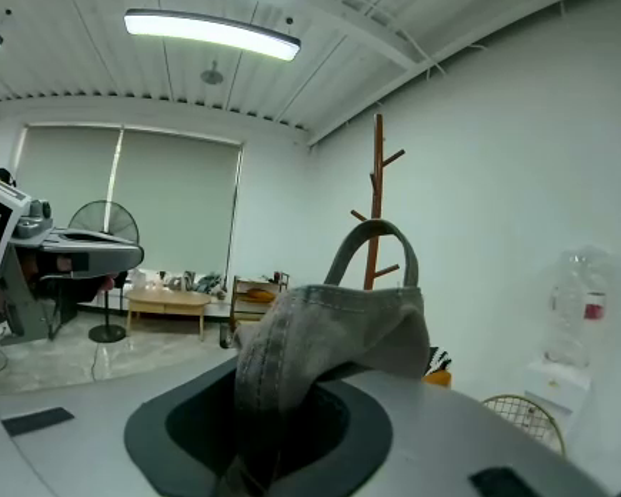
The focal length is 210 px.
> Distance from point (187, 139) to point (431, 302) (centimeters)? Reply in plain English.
In the real scene, point (431, 302) and point (187, 139) are separated by 325.2cm, point to point.
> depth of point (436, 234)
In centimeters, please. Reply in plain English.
The z-distance from the camera to point (436, 234) is 145.7cm.
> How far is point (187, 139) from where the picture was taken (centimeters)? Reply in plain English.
From the viewpoint of this photo, point (187, 139) is 242.5cm away.
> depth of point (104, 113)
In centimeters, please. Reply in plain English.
The camera sees point (104, 113) at a depth of 168.3cm.
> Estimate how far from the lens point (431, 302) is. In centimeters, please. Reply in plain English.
Looking through the camera, point (431, 302) is about 143.0cm away.
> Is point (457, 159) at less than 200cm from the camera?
Yes.
